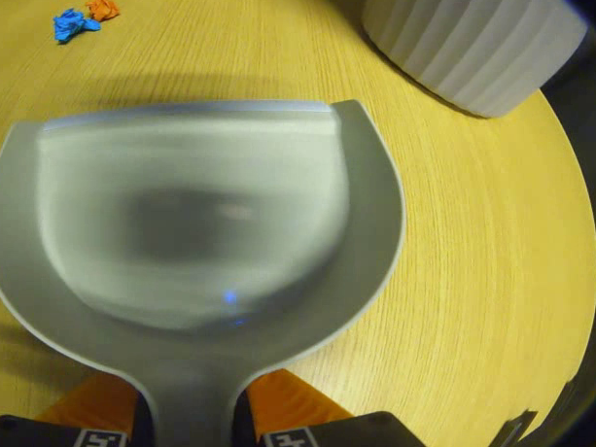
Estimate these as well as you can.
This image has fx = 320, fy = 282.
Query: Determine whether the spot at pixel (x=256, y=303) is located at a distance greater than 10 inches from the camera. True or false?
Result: False
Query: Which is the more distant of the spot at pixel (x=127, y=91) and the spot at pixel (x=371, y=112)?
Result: Of the spot at pixel (x=127, y=91) and the spot at pixel (x=371, y=112), the more remote from the camera is the spot at pixel (x=371, y=112).
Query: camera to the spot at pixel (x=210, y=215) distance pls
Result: Looking through the camera, the spot at pixel (x=210, y=215) is about 6.0 inches away.
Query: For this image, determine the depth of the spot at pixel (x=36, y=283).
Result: From the lens, the spot at pixel (x=36, y=283) is about 4.0 inches away.
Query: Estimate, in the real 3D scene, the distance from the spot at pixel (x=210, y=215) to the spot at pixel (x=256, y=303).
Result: Straight-line distance, the spot at pixel (x=210, y=215) to the spot at pixel (x=256, y=303): 2.2 inches.
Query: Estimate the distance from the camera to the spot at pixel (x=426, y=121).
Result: The estimated depth of the spot at pixel (x=426, y=121) from the camera is 8.7 inches.
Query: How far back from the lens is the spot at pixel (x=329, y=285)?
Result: Seen from the camera, the spot at pixel (x=329, y=285) lies at a depth of 5.7 inches.
